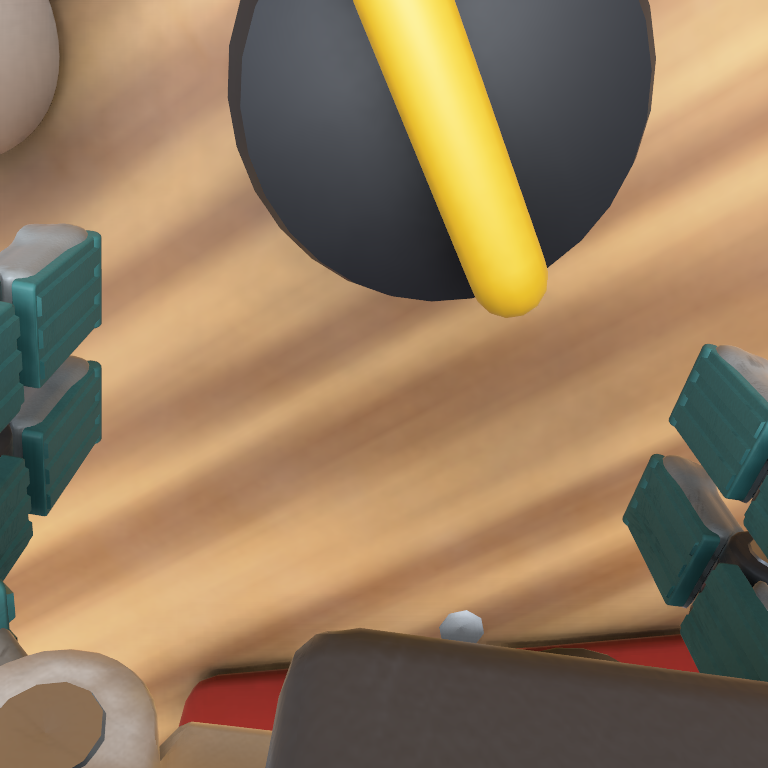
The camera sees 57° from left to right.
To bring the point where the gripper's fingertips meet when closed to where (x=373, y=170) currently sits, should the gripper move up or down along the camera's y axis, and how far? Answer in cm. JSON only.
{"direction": "up", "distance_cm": 3.7}

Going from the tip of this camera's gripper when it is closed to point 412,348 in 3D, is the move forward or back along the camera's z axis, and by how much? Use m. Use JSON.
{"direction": "forward", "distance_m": 0.098}

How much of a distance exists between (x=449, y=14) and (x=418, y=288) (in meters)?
0.05

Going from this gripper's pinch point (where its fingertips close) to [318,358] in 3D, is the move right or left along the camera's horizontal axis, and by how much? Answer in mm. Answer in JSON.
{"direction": "left", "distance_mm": 25}

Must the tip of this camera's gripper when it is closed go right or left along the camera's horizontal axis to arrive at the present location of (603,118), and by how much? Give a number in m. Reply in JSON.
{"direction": "right", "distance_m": 0.034}

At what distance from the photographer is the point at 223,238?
227mm

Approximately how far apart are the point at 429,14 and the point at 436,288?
54 mm

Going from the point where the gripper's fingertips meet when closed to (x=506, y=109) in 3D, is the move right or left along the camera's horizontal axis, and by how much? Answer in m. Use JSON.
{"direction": "right", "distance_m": 0.018}

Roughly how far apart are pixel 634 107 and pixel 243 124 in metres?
0.07

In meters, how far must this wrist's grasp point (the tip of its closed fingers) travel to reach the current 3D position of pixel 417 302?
0.09

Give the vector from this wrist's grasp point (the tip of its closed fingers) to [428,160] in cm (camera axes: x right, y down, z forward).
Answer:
(0.4, -3.2, -5.4)

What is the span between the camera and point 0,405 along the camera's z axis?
0.338ft

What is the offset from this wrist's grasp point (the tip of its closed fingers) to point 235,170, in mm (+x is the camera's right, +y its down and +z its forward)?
(-47, -67, 67)

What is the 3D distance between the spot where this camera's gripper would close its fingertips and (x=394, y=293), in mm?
25

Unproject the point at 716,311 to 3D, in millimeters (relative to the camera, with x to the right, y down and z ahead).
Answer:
(114, -25, 240)

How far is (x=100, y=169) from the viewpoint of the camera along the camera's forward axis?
8.52 inches

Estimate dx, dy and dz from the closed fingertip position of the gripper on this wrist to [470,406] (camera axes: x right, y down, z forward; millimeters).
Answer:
(30, 7, 110)

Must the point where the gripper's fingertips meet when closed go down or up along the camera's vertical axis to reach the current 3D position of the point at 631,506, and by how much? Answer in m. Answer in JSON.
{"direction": "down", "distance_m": 0.027}

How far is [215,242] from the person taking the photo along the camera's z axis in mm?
228

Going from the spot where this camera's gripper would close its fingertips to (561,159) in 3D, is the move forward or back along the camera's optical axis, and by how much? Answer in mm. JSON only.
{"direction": "back", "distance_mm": 33}
